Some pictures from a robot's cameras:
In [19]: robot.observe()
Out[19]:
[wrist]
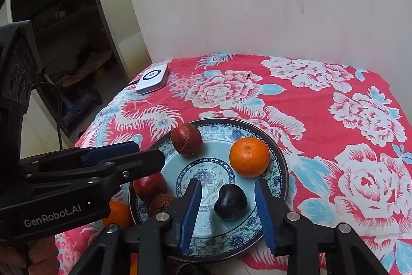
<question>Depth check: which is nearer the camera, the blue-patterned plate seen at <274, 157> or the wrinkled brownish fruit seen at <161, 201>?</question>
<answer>the wrinkled brownish fruit</answer>
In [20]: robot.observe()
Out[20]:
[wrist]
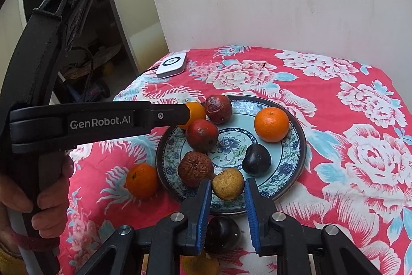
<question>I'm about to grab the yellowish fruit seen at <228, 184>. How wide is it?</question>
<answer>0.9 inches</answer>
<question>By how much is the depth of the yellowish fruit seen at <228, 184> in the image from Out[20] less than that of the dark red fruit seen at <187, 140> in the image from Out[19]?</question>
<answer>1.7 inches</answer>
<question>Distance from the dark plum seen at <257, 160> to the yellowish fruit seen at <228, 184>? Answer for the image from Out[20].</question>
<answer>1.3 inches</answer>
